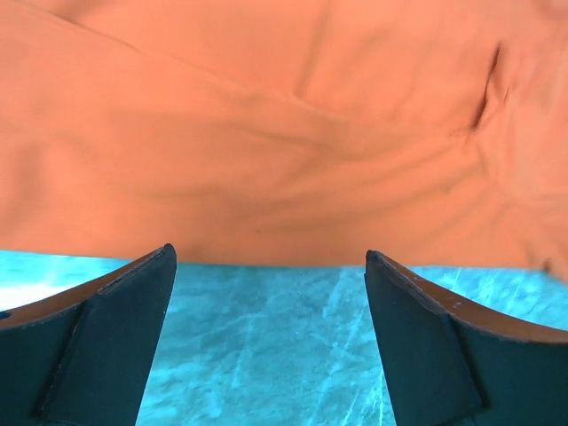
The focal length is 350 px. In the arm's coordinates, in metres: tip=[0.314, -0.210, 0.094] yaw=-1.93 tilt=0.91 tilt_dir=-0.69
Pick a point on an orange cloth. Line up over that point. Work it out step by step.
Orange cloth: at (261, 132)
Going straight down, the gripper lands at: (228, 237)
Error right in the image ≈ 0.020 m
Error up in the image ≈ 0.068 m
Image right, in the arm's axes = (cos(yaw), sin(yaw)) = (cos(-1.93), sin(-1.93)) = (-0.352, -0.936)
Image up, in the arm's axes = (-sin(yaw), cos(yaw)) = (0.936, -0.352)
Move = error right × image right + error up × image up = 0.020 × (-0.352, -0.936) + 0.068 × (0.936, -0.352) = (0.057, -0.043) m
Goal = tip + move = (0.314, -0.210) + (0.057, -0.043) = (0.371, -0.253) m
Length of the move = √(0.057² + (-0.043)²) = 0.071 m
Lined up before moving (within 0.02 m)? 0.071 ≥ 0.02, so no
